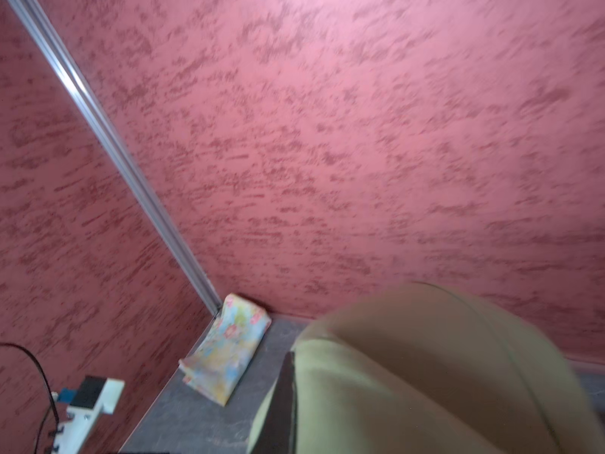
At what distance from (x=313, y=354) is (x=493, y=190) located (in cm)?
40.8

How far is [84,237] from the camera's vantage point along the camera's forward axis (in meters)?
0.603

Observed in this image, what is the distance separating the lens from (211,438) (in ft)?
1.873

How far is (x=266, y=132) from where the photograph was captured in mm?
467

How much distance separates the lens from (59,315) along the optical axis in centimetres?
56.0

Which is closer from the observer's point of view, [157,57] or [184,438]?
[157,57]

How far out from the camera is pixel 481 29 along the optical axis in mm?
295

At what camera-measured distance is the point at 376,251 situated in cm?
52.7

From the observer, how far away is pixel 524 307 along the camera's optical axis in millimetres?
476

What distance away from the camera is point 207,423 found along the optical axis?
0.601 m

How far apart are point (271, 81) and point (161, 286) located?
654 millimetres

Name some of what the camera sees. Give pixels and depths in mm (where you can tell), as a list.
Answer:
- floral skirt (230, 345): 719 mm
- olive-green skirt (410, 373)

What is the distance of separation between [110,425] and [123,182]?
0.587 metres

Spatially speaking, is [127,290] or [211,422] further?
[127,290]

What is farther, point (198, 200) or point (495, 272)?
point (198, 200)

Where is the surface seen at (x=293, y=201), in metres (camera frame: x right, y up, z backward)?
(-0.019, 0.051, -0.533)

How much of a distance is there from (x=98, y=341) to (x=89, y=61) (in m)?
0.609

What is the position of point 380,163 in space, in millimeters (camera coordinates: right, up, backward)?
(129, 98, -422)
